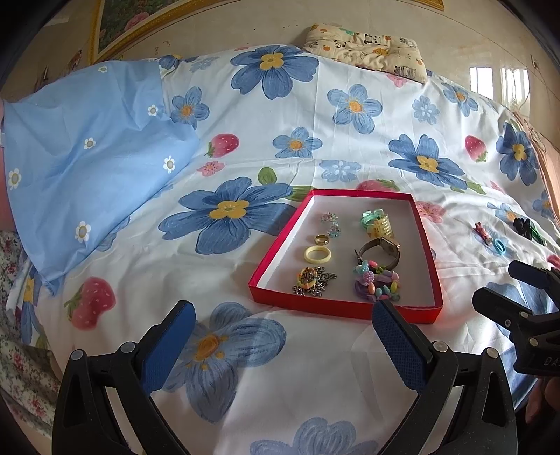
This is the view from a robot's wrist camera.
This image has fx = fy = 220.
Straight-line distance, the surface at (212, 246) to the surface at (436, 300)?
Answer:
About 31.7 cm
From the camera, how far is the surface at (344, 238)?
Answer:
About 32.8 cm
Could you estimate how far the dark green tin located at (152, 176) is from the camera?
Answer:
Not in view
